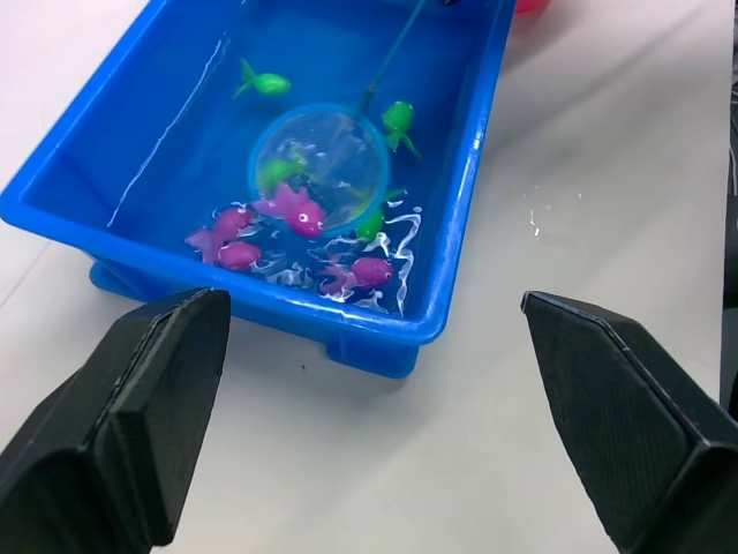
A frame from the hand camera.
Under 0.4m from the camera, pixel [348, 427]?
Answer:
Yes.
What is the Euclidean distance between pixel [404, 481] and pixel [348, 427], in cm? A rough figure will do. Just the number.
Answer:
4
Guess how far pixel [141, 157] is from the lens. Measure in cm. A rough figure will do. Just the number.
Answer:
24
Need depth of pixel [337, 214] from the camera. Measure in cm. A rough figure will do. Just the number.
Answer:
23
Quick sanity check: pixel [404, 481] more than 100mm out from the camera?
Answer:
Yes.
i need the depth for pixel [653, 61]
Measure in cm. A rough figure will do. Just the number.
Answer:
34
